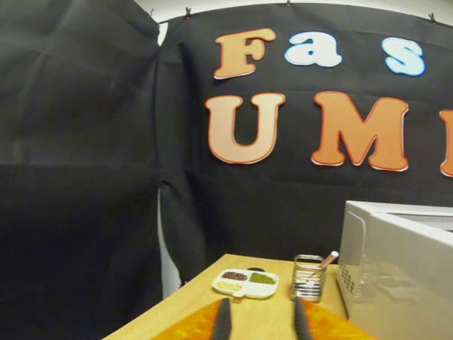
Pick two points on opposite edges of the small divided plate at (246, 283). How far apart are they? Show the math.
Real span ≈ 16.3 cm
Opposite edges: (212, 281), (278, 285)
Span in the image = √((278 − 212)² + (285 − 281)²) = 66 px
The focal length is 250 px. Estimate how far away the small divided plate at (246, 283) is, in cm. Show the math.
Distance = focal length × real span / span in the image = 250 × 16.3 / 66 = 61.7 cm
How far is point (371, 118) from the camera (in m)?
0.799
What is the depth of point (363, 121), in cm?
80.8
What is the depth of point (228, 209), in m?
0.954
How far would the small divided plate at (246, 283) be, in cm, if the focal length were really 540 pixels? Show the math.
Distance = focal length × real span / span in the image = 540 × 16.3 / 66 = 133.4 cm
